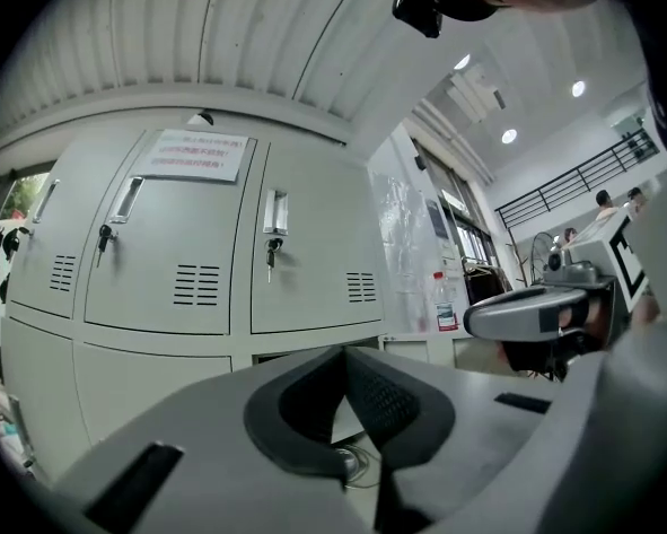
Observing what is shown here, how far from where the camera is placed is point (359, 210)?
41.7 cm

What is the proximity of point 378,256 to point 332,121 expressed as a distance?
1.335 metres

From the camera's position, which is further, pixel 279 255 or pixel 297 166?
pixel 297 166

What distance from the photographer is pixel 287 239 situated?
30.8 centimetres

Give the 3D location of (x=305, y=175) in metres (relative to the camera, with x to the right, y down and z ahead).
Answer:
(-0.068, -0.215, 0.370)

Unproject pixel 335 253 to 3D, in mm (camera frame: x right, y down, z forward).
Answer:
(4, -28, 347)

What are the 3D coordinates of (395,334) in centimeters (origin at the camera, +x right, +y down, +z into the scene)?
(12.3, 13.6, 31.5)

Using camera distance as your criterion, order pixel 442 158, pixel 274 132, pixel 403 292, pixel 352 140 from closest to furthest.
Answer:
pixel 403 292 < pixel 274 132 < pixel 352 140 < pixel 442 158

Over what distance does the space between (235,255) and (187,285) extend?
87mm

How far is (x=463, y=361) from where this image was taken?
0.218m

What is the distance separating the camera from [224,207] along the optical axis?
270 mm

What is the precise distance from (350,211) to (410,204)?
438 millimetres

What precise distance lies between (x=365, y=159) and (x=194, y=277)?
153.1 cm

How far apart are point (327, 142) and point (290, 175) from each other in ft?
3.708

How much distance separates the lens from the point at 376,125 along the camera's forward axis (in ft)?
3.376

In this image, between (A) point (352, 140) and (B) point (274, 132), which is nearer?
(B) point (274, 132)

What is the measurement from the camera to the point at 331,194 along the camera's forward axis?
0.390 m

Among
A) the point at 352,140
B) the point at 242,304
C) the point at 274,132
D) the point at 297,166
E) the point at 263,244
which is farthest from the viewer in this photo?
the point at 352,140

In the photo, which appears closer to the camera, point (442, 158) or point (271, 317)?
point (271, 317)

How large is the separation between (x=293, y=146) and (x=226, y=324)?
43.1cm

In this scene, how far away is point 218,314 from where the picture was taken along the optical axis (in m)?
0.225

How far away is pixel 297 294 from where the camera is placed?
0.948 ft

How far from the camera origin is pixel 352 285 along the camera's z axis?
0.343 m
